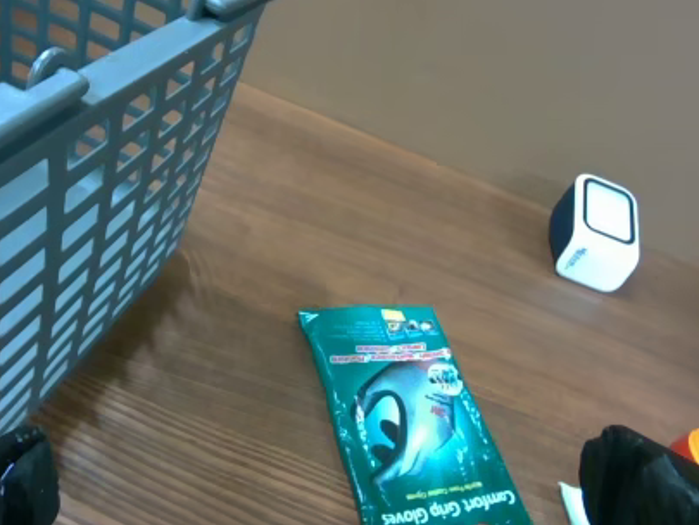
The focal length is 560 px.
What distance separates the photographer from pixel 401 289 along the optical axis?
57.7 centimetres

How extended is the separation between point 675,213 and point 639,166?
0.317ft

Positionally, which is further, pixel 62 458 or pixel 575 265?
pixel 575 265

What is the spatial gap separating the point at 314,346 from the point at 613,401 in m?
0.320

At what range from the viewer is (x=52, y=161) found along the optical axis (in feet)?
0.633

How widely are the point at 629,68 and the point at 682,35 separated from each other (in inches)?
2.42

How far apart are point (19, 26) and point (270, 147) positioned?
12.25 inches

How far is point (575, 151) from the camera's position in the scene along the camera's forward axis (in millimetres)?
754

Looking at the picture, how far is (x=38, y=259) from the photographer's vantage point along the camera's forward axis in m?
0.280

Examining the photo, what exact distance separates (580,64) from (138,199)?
0.587 m

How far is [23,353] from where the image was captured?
26.8 cm

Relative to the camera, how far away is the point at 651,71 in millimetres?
675

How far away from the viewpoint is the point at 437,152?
786 mm

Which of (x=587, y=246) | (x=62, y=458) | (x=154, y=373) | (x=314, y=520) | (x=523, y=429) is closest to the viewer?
(x=62, y=458)

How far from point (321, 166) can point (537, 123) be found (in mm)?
292

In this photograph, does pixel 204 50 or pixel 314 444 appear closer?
pixel 204 50

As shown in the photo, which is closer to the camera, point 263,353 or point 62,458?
point 62,458

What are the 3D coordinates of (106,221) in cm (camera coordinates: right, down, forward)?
(-12.0, -2.0, 27.0)

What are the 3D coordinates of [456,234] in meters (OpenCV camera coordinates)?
(0.128, -0.035, 0.682)

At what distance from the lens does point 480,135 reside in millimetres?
759

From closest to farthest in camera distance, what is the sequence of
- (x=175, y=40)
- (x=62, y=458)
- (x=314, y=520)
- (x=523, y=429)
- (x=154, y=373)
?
(x=175, y=40)
(x=62, y=458)
(x=314, y=520)
(x=154, y=373)
(x=523, y=429)

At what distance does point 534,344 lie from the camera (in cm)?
58.7

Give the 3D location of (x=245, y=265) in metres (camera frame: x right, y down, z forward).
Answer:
(-0.098, 0.002, 0.523)
